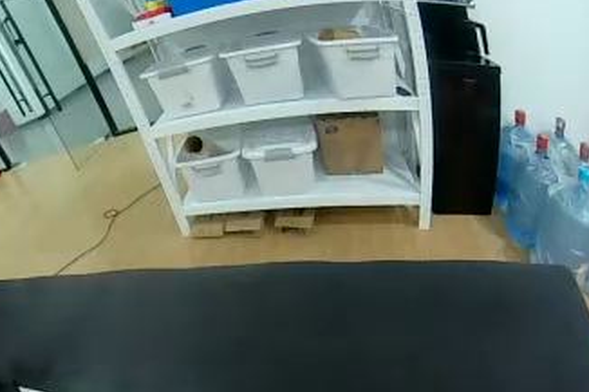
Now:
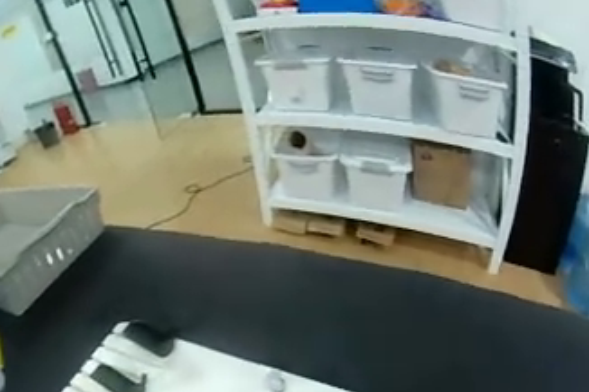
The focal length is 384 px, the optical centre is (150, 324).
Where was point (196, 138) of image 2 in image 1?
[111, 161]
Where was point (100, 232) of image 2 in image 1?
out of view
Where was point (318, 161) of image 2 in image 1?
[221, 161]
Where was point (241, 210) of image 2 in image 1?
[158, 226]
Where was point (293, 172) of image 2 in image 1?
[199, 177]
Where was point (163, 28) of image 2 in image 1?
[63, 58]
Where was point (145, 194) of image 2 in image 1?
[67, 228]
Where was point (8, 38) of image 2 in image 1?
out of view
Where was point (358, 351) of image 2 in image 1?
[194, 370]
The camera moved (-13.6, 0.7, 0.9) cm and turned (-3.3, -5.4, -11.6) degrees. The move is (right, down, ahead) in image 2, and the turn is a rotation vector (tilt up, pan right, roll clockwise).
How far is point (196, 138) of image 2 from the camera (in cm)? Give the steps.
Same point in image 1: (111, 161)
Lens distortion: too large to triangulate
Depth ≈ 292.4 cm
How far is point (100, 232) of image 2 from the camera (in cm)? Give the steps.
Same point in image 1: out of view, so can't triangulate
Depth ≈ 62.1 cm
